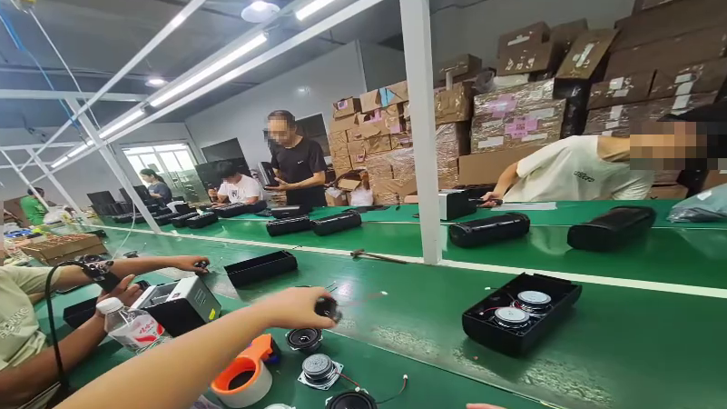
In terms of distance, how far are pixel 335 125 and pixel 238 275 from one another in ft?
13.696

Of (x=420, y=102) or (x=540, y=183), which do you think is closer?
(x=420, y=102)

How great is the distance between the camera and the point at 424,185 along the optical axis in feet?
2.457

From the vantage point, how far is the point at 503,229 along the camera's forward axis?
37.21 inches

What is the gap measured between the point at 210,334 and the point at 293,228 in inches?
43.57

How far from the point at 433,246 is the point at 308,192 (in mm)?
1387

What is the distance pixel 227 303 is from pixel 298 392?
16.49 inches

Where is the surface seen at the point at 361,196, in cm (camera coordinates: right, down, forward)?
(-4.6, -15.5, 457.7)

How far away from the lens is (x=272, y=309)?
340mm

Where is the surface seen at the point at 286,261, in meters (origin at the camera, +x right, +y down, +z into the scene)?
(-0.248, 0.239, 0.871)

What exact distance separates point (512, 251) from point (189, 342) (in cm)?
105.5

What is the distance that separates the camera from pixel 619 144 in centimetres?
129.8

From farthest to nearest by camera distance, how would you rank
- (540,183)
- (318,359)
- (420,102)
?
(540,183)
(420,102)
(318,359)

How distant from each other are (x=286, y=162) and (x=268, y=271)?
140.3 cm

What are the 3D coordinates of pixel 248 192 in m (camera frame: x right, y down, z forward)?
(-1.198, -0.174, 2.922)

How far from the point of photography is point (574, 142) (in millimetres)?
1312

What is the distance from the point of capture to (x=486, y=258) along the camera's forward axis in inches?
39.96

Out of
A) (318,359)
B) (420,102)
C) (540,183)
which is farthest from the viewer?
(540,183)

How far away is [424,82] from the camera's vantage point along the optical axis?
668mm

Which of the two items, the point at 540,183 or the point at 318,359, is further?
the point at 540,183

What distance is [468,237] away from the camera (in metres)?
0.913

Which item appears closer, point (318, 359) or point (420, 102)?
point (318, 359)

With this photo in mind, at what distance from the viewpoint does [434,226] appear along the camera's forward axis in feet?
2.578
